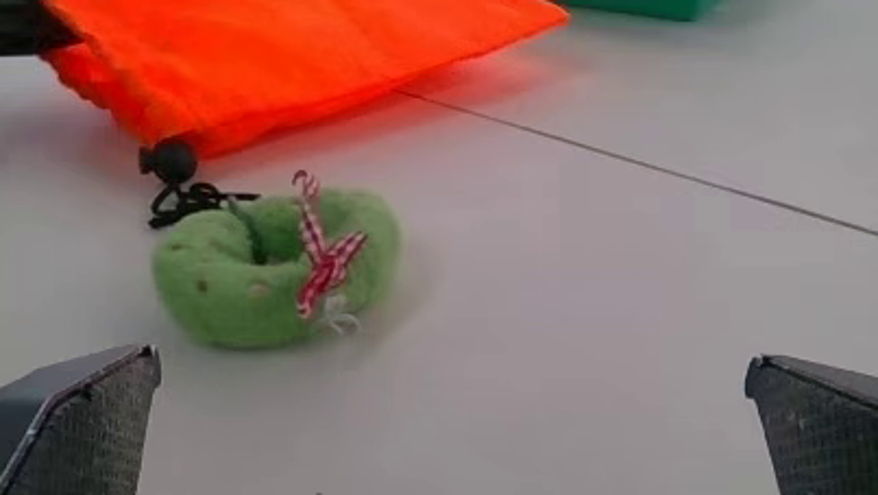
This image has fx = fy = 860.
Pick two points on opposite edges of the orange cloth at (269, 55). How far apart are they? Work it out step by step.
Actual span ~ 20.8 cm
Endpoints: (57, 71), (531, 36)
Apparent span = sqrt((531 - 57)**2 + (71 - 36)**2) = 475 px
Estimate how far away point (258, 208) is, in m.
0.260
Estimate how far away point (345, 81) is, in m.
0.343
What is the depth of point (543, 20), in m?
0.404
